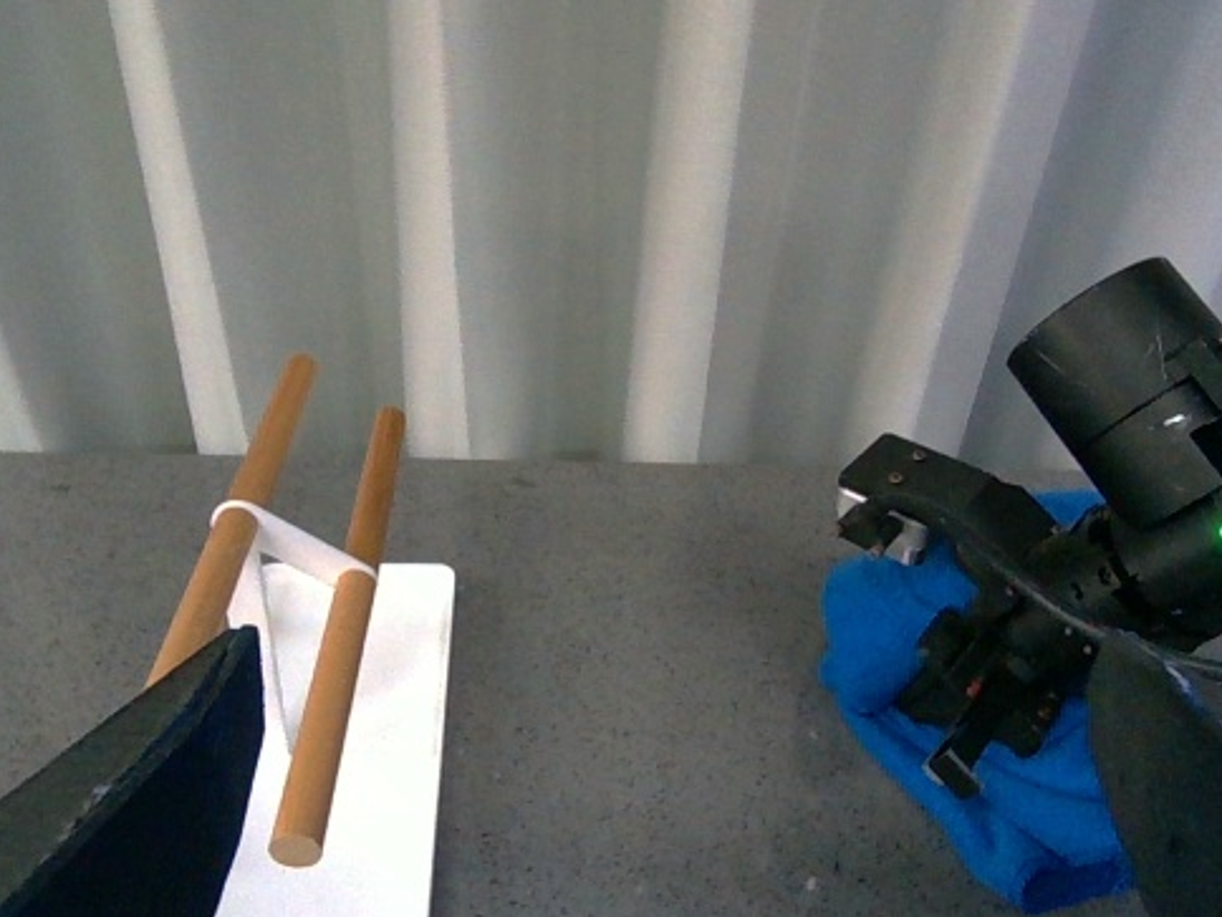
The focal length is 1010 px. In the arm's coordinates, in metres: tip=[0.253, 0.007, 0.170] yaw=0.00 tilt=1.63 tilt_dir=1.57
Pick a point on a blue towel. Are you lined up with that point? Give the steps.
Blue towel: at (1038, 837)
Spot straight below the gripper: below the image
Gap right in the image: about 0.160 m
Gap up in the image: about 0.171 m
Image right, in the arm's axes = (cos(yaw), sin(yaw)) = (cos(0.00), sin(0.00)) = (1.000, 0.000)
Image up, in the arm's axes = (-sin(yaw), cos(yaw)) = (0.000, 1.000)
Move = gap right * image right + gap up * image up = 0.160 * (1.000, 0.000) + 0.171 * (0.000, 1.000) = (0.160, 0.171) m
Goal = tip + move = (0.253, 0.007) + (0.160, 0.171) = (0.413, 0.178) m
Length of the move = sqrt(0.160^2 + 0.171^2) = 0.234 m
Lined up (within 0.02 m)? 0.234 >= 0.02, so no
